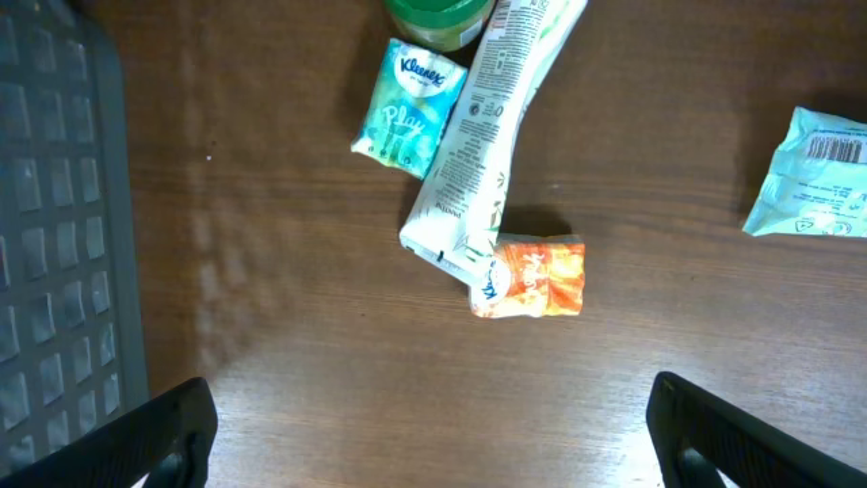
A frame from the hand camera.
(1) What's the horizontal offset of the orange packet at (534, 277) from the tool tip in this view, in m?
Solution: 0.066m to the right
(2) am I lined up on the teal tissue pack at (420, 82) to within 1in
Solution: no
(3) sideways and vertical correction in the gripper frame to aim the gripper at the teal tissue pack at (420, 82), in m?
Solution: 0.008m to the left / 0.044m up
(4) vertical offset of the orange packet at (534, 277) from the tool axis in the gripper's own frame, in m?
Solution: 0.075m down
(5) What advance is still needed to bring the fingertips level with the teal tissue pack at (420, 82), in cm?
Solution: around 21.3cm
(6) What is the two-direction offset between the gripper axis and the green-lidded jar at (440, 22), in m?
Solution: 0.003m to the right / 0.076m up
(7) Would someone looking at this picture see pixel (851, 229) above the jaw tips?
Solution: yes
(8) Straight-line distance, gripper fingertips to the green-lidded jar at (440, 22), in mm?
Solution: around 196mm
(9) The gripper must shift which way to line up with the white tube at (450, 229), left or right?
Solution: right
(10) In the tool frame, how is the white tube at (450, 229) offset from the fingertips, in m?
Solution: 0.010m to the right / 0.042m down / 0.185m forward
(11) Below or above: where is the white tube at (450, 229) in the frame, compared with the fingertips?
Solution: above
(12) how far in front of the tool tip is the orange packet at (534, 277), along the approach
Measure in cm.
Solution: around 18.1cm
